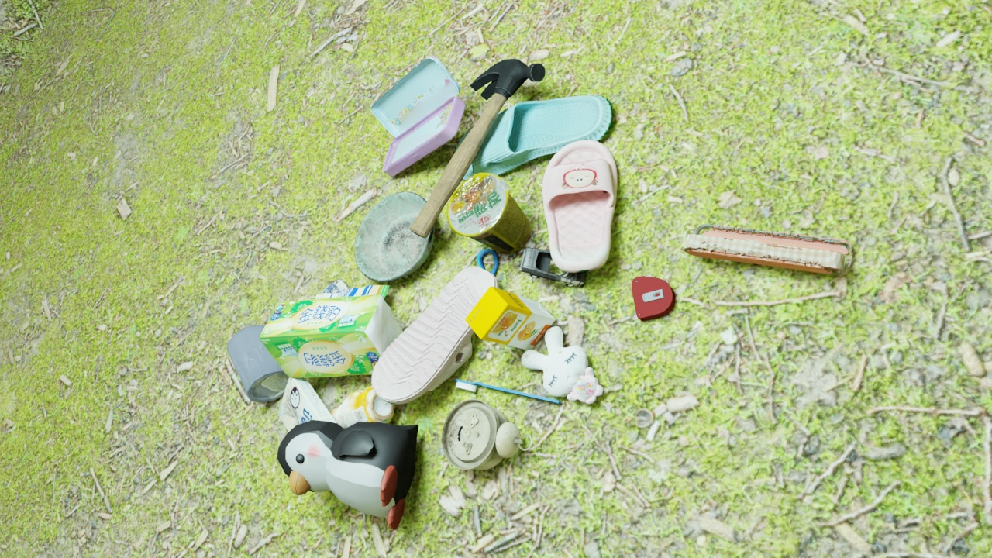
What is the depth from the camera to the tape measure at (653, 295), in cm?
92.4
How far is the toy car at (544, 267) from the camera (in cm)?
98.6
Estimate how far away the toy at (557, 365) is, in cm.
94.0
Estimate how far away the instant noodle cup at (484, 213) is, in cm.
103.6
